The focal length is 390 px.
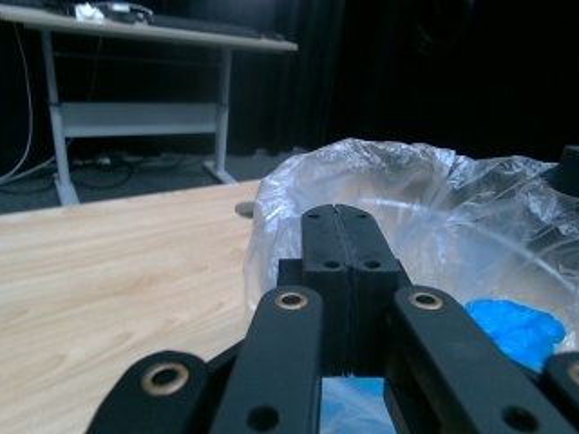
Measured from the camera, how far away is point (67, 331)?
0.322 metres

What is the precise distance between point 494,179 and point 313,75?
2.283 m

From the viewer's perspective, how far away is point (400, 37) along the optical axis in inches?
53.60

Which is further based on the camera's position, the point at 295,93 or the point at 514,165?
the point at 295,93

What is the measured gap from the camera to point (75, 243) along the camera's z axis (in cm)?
42.4

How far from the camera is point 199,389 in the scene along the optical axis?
5.5 centimetres

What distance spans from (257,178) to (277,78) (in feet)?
1.970

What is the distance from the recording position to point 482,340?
0.060 m

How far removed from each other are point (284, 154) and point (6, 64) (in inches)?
58.26

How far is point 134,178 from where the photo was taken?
6.413 ft

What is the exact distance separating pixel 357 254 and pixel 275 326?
0.030 m

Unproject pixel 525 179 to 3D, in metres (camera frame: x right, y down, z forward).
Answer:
(0.129, -0.020, 0.212)

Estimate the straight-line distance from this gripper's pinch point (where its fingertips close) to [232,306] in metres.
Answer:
0.283

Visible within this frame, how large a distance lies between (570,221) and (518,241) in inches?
1.08

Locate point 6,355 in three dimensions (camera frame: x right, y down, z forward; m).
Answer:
(-0.212, 0.104, 0.295)

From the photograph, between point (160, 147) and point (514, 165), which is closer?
point (514, 165)

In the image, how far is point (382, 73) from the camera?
1415 mm

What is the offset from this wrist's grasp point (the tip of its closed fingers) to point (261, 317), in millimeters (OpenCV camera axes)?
(-16, 10, -46)

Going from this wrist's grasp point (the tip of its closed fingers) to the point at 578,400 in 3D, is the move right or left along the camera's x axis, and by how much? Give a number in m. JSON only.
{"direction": "right", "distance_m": 0.026}

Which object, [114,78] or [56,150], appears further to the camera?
[114,78]

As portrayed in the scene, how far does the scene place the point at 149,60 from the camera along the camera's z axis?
1836 millimetres

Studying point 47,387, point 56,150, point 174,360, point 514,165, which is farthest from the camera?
point 56,150

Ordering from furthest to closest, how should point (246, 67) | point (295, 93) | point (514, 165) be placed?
point (295, 93), point (246, 67), point (514, 165)

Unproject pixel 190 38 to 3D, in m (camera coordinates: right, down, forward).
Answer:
(-0.356, -0.644, 1.420)

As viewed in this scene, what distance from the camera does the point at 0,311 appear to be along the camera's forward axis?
1.077 ft

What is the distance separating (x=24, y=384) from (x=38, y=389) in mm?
12

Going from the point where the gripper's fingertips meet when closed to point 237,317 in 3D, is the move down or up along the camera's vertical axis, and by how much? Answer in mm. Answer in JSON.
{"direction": "down", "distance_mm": 86}
